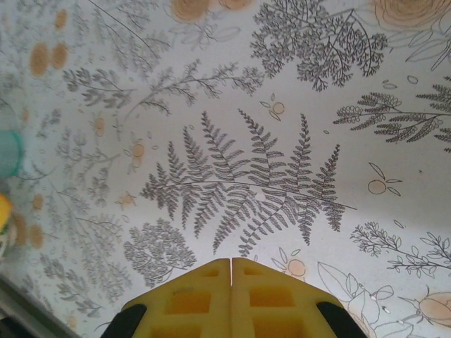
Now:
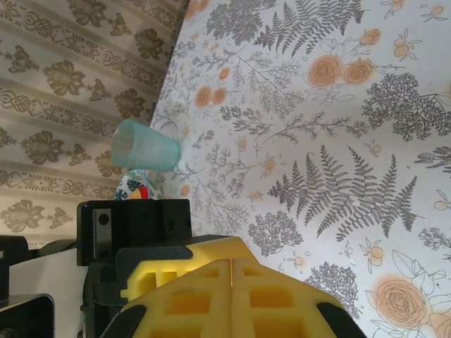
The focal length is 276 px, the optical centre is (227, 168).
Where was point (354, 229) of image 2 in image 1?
[262, 236]
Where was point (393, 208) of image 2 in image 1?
[312, 198]
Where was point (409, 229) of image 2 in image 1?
[336, 229]
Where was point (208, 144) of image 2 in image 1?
[56, 130]
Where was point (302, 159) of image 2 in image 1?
[179, 137]
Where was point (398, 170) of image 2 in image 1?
[312, 139]
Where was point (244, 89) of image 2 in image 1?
[89, 40]
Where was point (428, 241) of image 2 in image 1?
[365, 243]
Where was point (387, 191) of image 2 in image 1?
[300, 174]
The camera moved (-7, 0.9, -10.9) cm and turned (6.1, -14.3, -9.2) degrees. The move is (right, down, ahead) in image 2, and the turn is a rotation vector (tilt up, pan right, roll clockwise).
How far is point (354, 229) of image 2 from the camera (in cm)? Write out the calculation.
Same point in image 1: (262, 236)
Lens distortion: small
Corrected for the turn = (262, 236) rotated by (-6.1, 14.3, 9.2) degrees = (323, 285)
Parallax in y = 285 - 229 = 56 px
Pixels from centre = 285 - 168 = 117 px
Depth = (focal length * move down - pixels from centre * move ahead) / parallax = (276 * 0.9 - 117 * (-10.9)) / 56 = (248.4 - (-1275.3)) / 56 = 1523.7 / 56 = 27.2 cm
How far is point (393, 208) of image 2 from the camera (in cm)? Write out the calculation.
Same point in image 1: (312, 198)
Lens distortion: small
Corrected for the turn = (312, 198) rotated by (-6.1, 14.3, 9.2) degrees = (389, 255)
Parallax in y = 255 - 208 = 47 px
Pixels from centre = 255 - 168 = 87 px
Depth = (focal length * move down - pixels from centre * move ahead) / parallax = (276 * 0.9 - 87 * (-10.9)) / 47 = (248.4 - (-948.3)) / 47 = 1196.7 / 47 = 25.5 cm
